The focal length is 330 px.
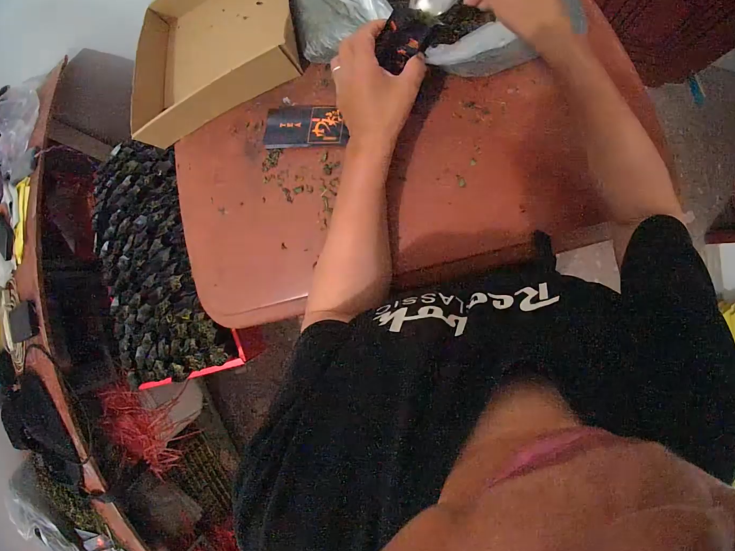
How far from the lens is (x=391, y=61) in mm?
305

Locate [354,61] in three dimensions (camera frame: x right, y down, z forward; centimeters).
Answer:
(-1.8, -21.3, 27.8)

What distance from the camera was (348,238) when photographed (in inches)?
13.43

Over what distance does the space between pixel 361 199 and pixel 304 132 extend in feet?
0.469

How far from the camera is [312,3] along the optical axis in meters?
0.315

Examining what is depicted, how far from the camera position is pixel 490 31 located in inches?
11.48

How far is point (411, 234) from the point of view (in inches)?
15.31

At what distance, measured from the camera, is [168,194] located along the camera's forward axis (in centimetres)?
53.1

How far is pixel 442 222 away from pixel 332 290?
15.2cm

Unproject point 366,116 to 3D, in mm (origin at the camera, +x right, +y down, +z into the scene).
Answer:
(-4, -157, 298)

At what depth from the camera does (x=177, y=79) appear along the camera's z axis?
1.428 ft

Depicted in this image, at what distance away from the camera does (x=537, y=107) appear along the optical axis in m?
0.346

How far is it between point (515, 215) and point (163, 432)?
1213 millimetres

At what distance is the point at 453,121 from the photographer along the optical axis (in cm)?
36.8

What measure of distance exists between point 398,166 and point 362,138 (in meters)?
0.089

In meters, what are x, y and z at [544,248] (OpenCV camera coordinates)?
(0.216, -0.033, 0.360)

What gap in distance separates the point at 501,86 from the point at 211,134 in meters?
0.429
